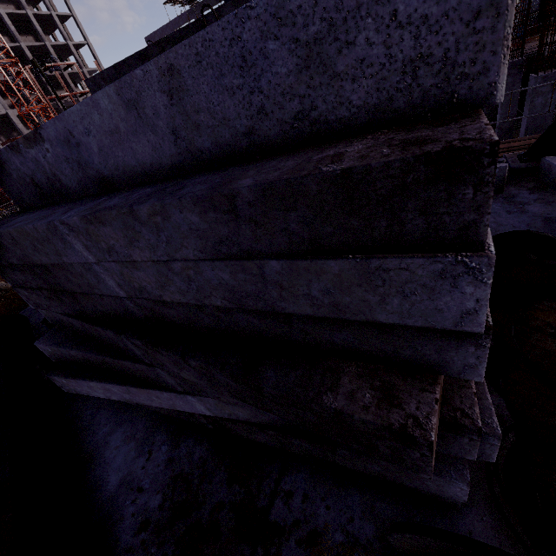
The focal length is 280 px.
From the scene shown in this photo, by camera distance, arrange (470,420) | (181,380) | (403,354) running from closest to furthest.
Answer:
1. (403,354)
2. (470,420)
3. (181,380)

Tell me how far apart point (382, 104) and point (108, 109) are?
1.49 m

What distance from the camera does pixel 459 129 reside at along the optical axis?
782 mm

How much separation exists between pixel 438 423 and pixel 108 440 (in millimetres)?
3510

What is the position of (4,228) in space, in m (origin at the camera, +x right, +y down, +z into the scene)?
(-2.02, -0.37, 2.06)

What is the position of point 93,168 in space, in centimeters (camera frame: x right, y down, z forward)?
(-131, -77, 197)

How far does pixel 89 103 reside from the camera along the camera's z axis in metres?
1.61

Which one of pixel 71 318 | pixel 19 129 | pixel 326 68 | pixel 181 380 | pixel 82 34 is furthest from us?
pixel 82 34

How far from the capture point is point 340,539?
194cm

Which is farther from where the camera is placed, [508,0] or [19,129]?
[19,129]

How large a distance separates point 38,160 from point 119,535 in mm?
3186

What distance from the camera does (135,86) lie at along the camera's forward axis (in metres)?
1.40

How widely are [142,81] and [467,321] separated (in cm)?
176

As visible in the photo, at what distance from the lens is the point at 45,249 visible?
1.92 meters

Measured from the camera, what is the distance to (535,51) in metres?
16.9

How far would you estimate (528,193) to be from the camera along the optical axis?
15.5 ft

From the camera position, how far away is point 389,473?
1827mm

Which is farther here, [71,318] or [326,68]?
[71,318]

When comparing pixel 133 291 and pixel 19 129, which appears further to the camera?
pixel 19 129

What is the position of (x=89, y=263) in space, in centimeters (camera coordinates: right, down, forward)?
(-123, -9, 181)

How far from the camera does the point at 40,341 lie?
9.93ft

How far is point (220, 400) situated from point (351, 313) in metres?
1.45

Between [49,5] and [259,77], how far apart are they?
242ft
